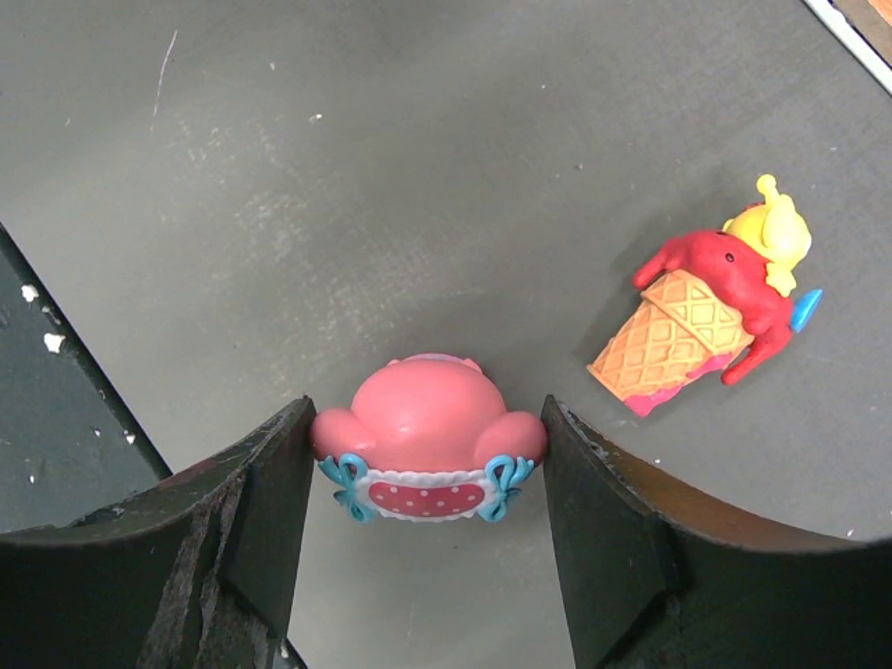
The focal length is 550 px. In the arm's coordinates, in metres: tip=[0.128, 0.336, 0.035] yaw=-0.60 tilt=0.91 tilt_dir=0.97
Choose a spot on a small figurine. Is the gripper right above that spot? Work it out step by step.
Small figurine: pixel (425, 446)
Where the gripper would land: (432, 413)
Gap right in the picture ≈ -0.002 m
Gap up in the picture ≈ -0.005 m
Picture right, in the arm's axes = (cos(yaw), sin(yaw)) = (cos(-0.60), sin(-0.60)) = (0.825, -0.565)
Picture up, in the arm's axes = (-sin(yaw), cos(yaw)) = (0.565, 0.825)
Move = gap right * picture right + gap up * picture up = -0.002 * (0.825, -0.565) + (-0.005) * (0.565, 0.825) = (-0.004, -0.003) m
New position = tip + move = (0.128, 0.336) + (-0.004, -0.003) = (0.124, 0.333) m
Distance to move = sqrt((-0.004)^2 + (-0.003)^2) = 0.005 m
Lined up (within 0.02 m)? 0.005 < 0.02, so yes
